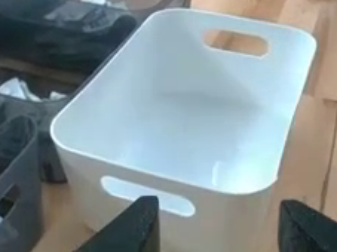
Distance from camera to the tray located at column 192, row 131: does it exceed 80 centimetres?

no

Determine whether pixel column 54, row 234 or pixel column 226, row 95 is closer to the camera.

pixel column 54, row 234

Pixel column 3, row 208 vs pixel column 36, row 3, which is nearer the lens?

pixel column 3, row 208

